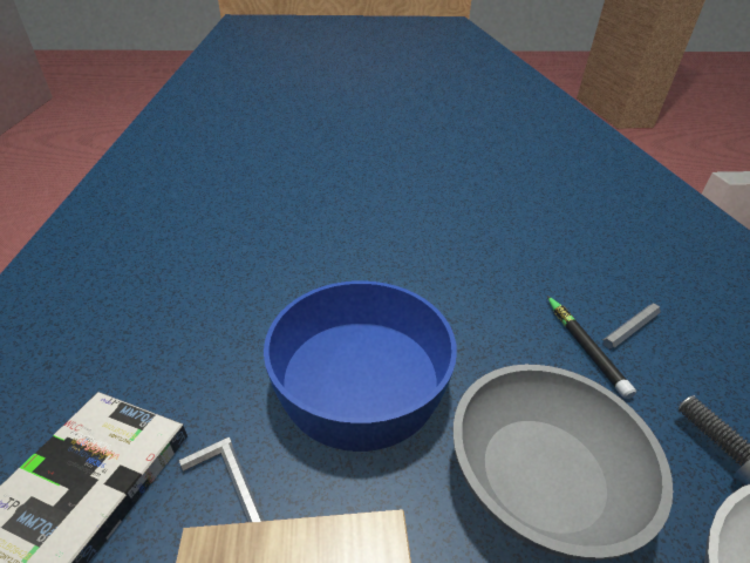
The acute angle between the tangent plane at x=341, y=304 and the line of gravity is 10°.
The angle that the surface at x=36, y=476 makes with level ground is 0°.
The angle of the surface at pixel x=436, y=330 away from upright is 7°.
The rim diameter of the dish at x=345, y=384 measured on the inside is 4 inches.
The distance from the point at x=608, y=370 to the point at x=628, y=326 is 2 inches.
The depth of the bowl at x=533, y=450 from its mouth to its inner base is 1 inch.
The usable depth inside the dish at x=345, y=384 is 1 inch.
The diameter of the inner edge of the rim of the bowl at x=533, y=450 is 3 inches.
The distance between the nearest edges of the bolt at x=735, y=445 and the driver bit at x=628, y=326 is 2 inches.
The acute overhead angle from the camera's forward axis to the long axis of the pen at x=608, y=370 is 16°.
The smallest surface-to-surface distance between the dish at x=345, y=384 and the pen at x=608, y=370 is 4 inches.
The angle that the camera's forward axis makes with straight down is 51°.
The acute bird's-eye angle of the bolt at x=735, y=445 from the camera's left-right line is 66°.
